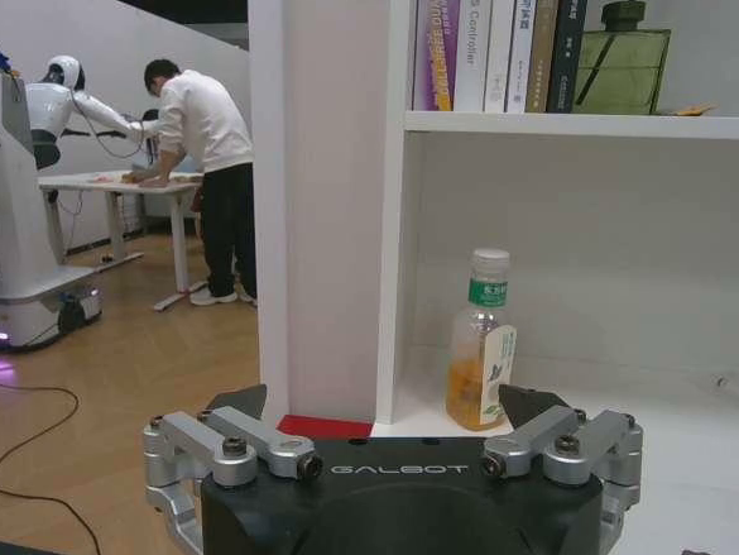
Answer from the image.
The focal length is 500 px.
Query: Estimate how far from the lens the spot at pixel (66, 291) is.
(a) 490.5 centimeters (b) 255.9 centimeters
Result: (b)
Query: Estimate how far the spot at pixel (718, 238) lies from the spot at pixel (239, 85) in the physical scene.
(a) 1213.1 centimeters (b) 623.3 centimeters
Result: (b)
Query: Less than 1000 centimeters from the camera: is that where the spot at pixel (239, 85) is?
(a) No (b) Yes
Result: (b)
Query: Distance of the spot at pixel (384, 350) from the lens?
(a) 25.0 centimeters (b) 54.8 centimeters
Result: (b)
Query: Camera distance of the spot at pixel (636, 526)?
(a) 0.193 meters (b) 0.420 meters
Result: (b)
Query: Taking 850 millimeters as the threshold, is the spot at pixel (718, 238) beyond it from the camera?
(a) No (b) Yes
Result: (a)
